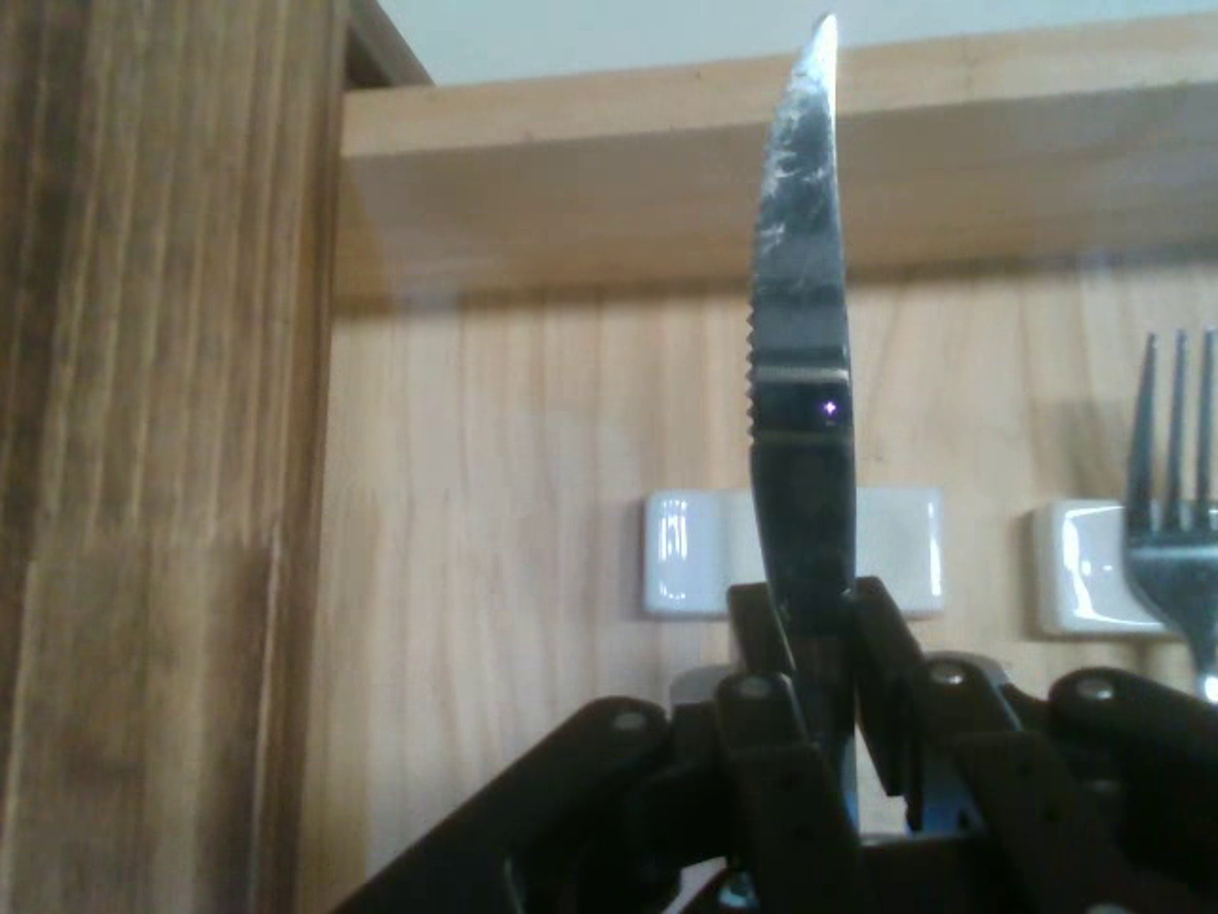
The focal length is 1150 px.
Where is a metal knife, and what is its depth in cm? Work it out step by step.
Pixel: (802, 457)
Edge pixels: (753, 330), (846, 326)
Size in the image = √((846 - 753)² + (330 - 326)²) = 93 px
Physical size ≈ 1.3 cm
Distance = focal length × physical size / size in the image = 1150 × 1.3 / 93 = 16.1 cm
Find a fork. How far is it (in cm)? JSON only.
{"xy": [1173, 534], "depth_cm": 26.6}
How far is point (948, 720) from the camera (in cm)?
12.8
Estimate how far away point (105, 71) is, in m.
0.243
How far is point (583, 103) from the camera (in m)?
0.249
